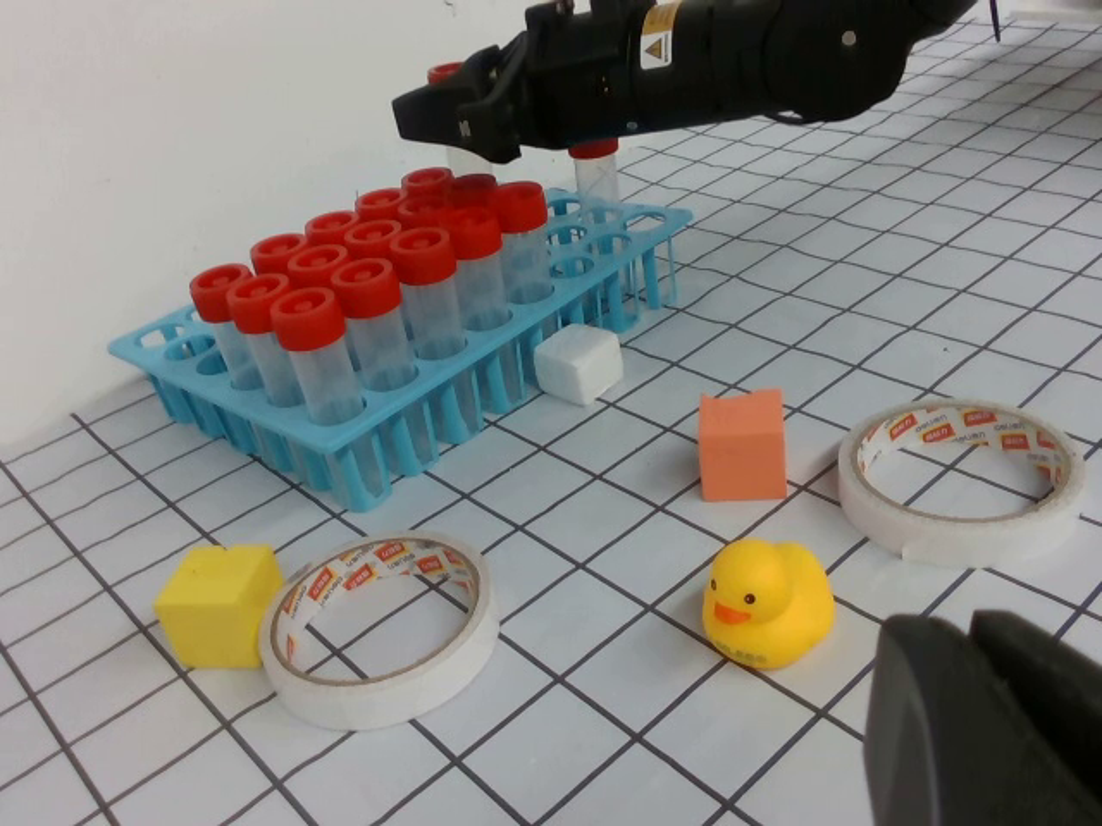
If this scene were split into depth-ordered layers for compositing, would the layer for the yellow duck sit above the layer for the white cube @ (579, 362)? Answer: Yes.
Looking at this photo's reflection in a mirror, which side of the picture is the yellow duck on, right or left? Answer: Left.
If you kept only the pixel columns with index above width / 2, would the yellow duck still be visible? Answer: Yes.
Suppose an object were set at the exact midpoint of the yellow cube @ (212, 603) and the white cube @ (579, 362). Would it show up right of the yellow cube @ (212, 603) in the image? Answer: Yes.
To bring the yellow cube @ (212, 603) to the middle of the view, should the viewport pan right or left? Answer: Left.
